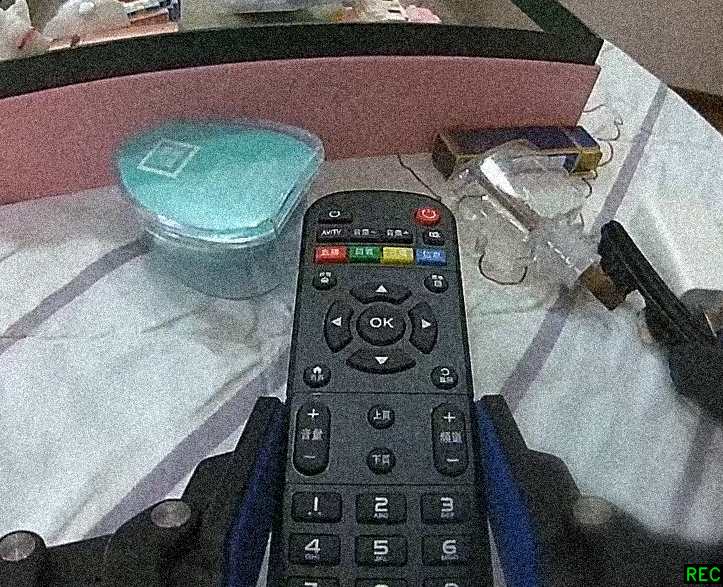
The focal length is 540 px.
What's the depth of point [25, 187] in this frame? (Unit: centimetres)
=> around 17.2cm
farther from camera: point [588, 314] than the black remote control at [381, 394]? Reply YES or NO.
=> YES
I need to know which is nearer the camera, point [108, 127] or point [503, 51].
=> point [108, 127]
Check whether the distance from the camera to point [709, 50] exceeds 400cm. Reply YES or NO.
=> NO
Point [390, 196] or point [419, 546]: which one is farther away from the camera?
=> point [390, 196]
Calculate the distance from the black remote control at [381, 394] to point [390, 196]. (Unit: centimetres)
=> around 6.6cm
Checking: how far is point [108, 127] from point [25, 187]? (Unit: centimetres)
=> around 4.3cm
